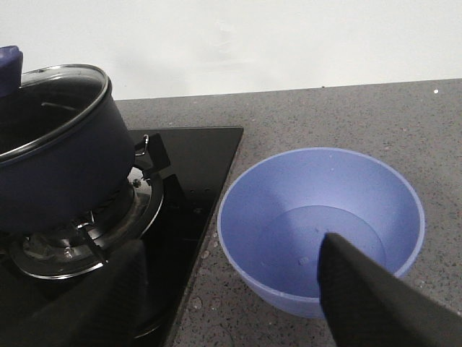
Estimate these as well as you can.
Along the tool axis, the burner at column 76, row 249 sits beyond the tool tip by 21 centimeters.
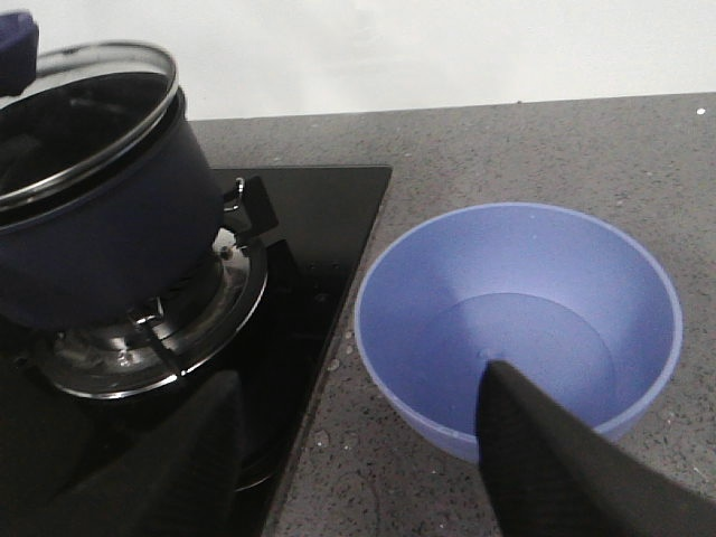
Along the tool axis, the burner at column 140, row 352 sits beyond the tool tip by 23 centimeters.
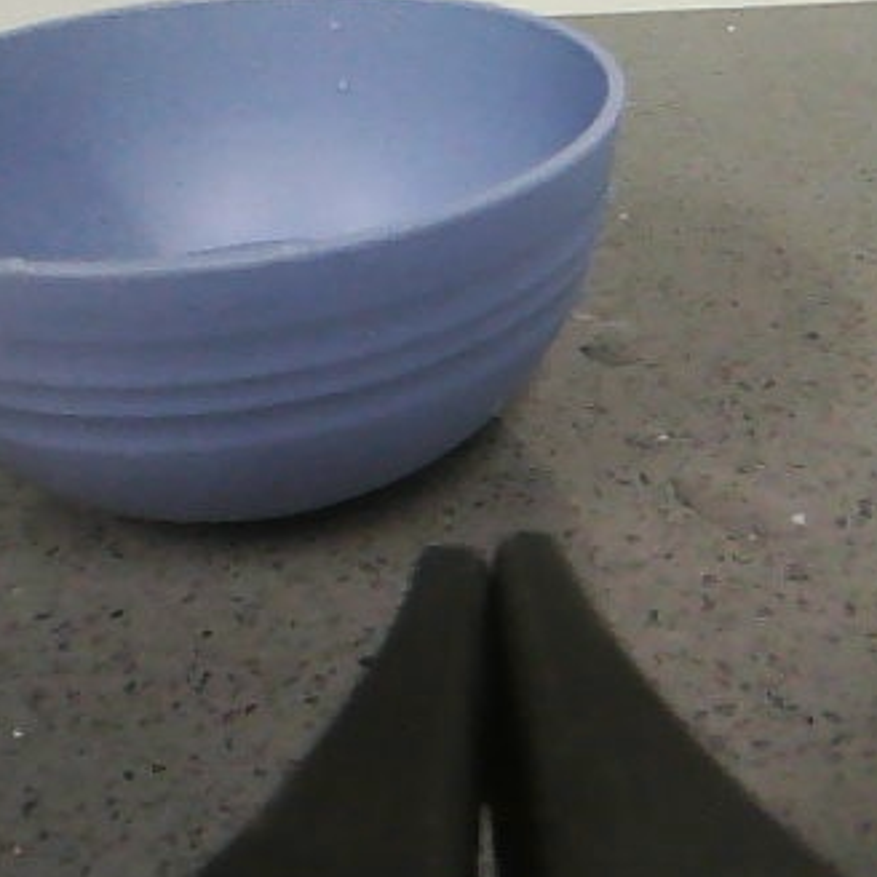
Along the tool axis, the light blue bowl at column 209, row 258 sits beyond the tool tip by 7 centimeters.
